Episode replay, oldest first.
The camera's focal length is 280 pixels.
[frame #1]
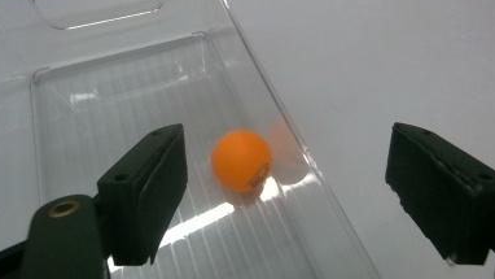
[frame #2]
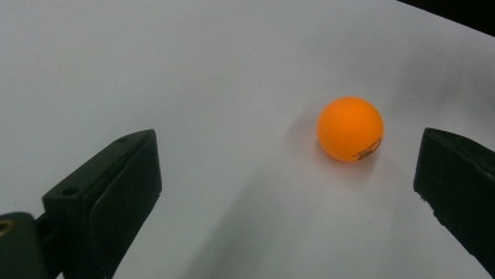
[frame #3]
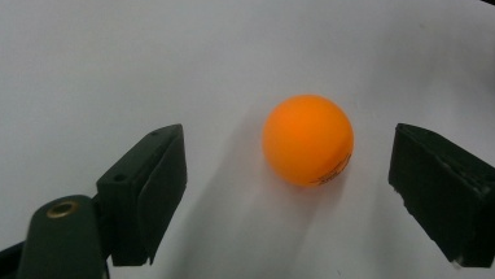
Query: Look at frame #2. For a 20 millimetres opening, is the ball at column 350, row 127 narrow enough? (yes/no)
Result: No.
